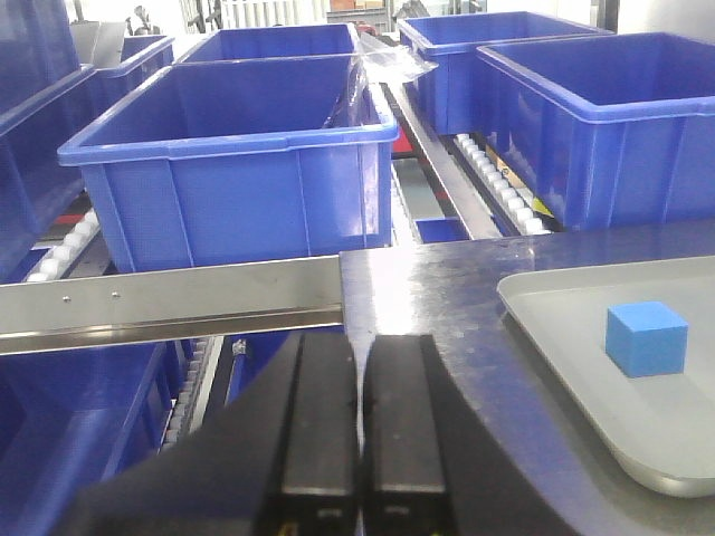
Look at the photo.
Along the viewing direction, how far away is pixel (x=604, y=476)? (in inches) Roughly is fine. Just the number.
12
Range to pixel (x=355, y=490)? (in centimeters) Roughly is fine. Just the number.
8
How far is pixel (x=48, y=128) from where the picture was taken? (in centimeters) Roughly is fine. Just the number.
81
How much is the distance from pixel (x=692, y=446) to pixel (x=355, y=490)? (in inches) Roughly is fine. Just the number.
12
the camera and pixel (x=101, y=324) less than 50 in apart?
yes
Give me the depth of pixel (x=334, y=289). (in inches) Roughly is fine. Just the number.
26
